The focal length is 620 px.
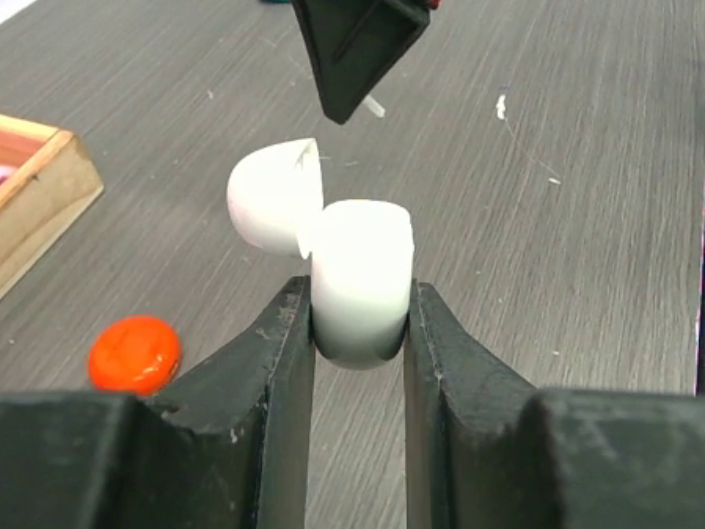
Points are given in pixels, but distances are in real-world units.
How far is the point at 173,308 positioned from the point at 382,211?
11.05 inches

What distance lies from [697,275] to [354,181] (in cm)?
22.7

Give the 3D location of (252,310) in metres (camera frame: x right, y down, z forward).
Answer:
(-0.060, 0.027, 0.372)

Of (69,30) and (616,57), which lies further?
(69,30)

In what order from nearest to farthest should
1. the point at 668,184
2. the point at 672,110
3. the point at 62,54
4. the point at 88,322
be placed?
the point at 88,322, the point at 668,184, the point at 672,110, the point at 62,54

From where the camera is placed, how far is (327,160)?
45.4 centimetres

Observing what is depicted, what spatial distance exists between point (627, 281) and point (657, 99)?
0.626ft

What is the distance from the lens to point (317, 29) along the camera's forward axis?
276 mm

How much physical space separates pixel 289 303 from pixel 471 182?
32.0cm

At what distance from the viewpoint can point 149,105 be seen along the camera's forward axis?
52.2 centimetres

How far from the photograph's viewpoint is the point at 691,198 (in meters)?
0.395

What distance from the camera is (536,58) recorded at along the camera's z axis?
0.516 meters

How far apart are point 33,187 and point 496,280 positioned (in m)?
0.299

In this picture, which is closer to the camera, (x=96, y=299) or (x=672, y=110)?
(x=96, y=299)

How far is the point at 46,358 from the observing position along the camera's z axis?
0.364m

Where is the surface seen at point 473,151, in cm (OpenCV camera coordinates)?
(8.9, -8.3, 44.6)

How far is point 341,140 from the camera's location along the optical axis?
468 millimetres

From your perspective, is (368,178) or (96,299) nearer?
(96,299)

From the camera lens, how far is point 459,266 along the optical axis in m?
0.378

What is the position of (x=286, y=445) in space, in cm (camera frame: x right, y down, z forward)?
(-1.0, 2.7, 9.6)

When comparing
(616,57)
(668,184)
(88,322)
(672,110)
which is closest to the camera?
(88,322)

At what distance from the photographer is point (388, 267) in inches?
4.59

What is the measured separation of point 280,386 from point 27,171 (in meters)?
0.371
